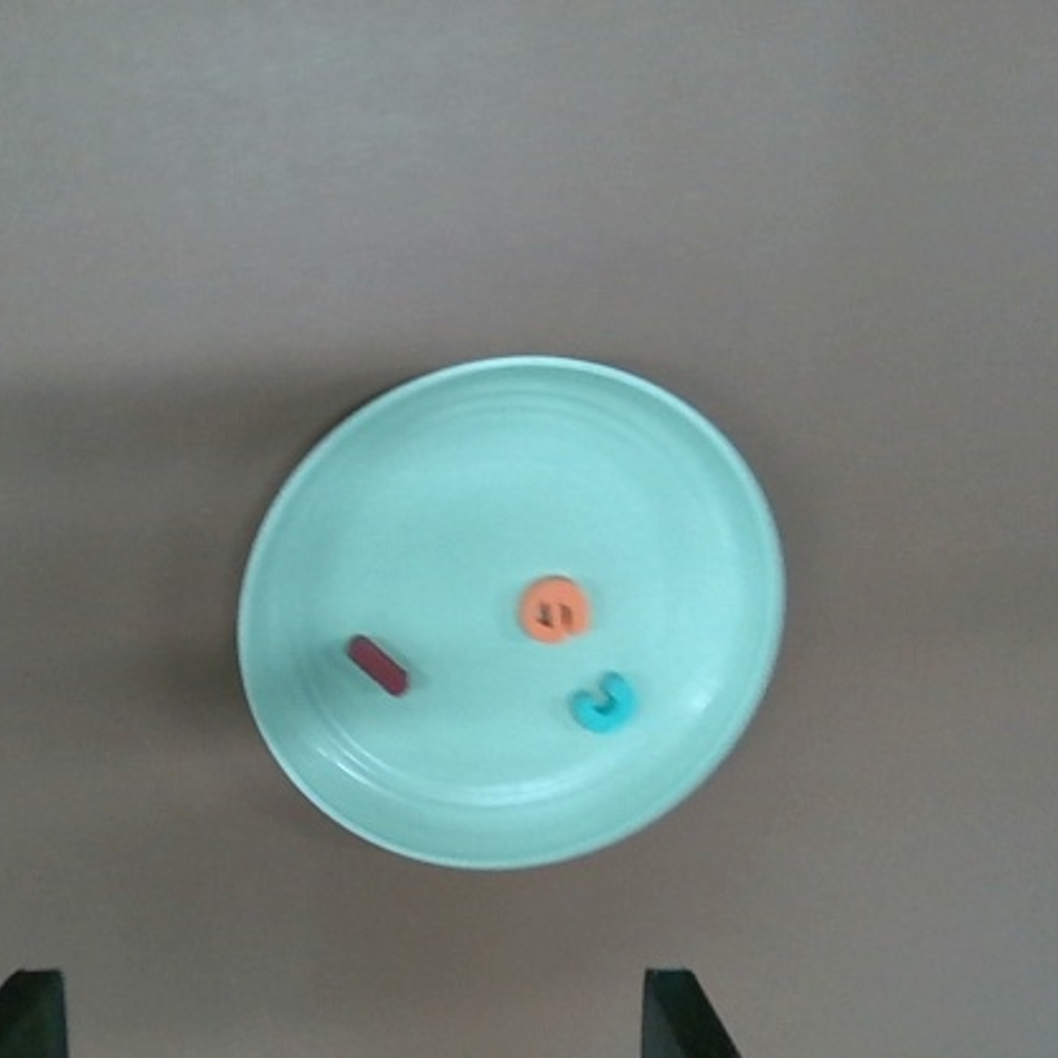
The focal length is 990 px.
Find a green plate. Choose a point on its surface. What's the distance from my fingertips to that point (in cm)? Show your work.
Where the fingertips would meet: at (357, 991), depth ≈ 16.4 cm
Green plate: at (493, 475), depth ≈ 35.3 cm
Ahead = object depth - fingertip depth = 35.3 - 16.4 = 18.9 cm
Right of the fingertips ≈ 3.7 cm
Down from the fingertips ≈ -11.4 cm
Distance = √(ahead² + right² + down²) = √(18.9² + 3.7² + (-11.4)²) = 22.4 cm
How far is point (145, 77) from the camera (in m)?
0.298
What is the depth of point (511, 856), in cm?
39.0
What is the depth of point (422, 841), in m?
0.385
